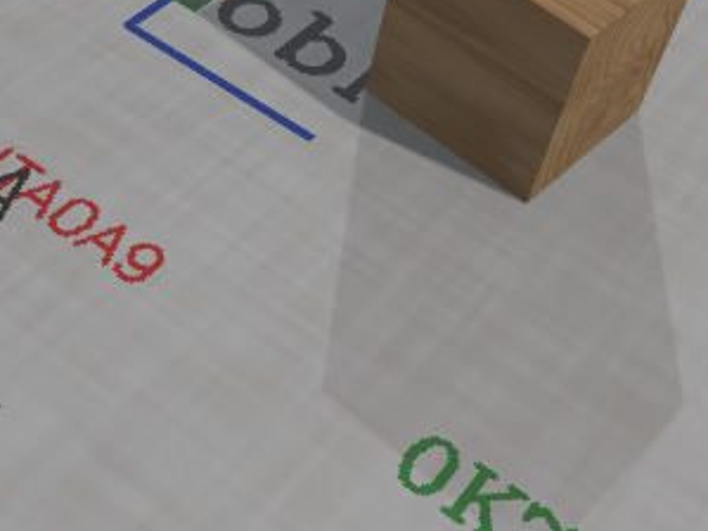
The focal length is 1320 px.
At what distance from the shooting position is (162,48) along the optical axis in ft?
0.893

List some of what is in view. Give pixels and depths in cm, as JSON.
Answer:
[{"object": "cube", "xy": [529, 20], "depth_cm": 23.6}]

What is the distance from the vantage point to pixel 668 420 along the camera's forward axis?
231mm

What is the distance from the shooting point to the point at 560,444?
224 mm

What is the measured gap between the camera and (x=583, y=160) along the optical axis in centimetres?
27.2

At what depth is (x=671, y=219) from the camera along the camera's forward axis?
264mm
